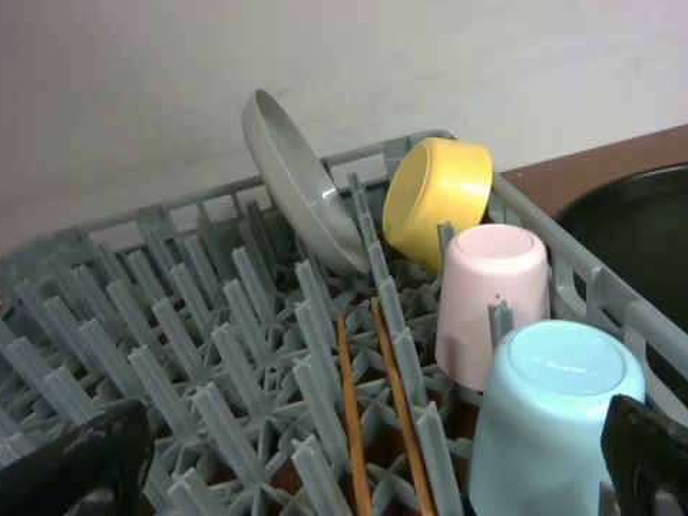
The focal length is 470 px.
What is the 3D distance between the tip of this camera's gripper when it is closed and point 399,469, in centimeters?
17.8

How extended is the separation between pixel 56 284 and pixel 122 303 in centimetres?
16.9

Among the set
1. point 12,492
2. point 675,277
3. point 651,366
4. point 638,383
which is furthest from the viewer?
point 675,277

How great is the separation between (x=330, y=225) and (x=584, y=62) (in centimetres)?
38.6

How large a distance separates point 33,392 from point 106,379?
0.223 feet

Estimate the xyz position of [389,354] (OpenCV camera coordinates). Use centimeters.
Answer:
(3.3, 7.0, 33.6)

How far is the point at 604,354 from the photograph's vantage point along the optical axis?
0.18 m

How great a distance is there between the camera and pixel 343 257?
36.3cm

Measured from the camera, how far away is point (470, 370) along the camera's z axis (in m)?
0.28

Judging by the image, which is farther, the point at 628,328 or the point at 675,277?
the point at 675,277

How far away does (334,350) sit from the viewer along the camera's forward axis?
36.3cm

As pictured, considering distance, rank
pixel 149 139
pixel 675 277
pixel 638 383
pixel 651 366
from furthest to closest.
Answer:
1. pixel 149 139
2. pixel 675 277
3. pixel 651 366
4. pixel 638 383

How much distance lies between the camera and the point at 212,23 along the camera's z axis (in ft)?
1.72

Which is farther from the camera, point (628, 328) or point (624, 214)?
point (624, 214)

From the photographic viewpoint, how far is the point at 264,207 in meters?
0.54

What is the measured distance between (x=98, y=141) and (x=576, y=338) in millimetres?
581

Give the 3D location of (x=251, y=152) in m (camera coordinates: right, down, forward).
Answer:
(-0.066, -0.076, 0.343)

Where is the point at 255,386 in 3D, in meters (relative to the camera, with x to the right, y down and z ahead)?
(-0.058, 0.086, 0.318)

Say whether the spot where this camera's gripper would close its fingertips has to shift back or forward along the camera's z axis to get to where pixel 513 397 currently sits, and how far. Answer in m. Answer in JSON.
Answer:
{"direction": "forward", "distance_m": 0.077}

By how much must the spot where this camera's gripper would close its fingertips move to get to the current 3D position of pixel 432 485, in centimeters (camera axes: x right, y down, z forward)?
(3.3, 6.8, 11.0)

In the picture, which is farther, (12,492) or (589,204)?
(589,204)

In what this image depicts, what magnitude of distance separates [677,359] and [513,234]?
11.2 centimetres

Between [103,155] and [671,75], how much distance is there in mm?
723

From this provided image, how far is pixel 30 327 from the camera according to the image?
466 mm

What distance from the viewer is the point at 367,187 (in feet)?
1.74

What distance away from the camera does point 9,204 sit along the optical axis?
2.008 feet

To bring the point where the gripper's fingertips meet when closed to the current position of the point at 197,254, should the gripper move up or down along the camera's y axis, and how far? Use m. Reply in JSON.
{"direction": "up", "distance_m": 0.037}
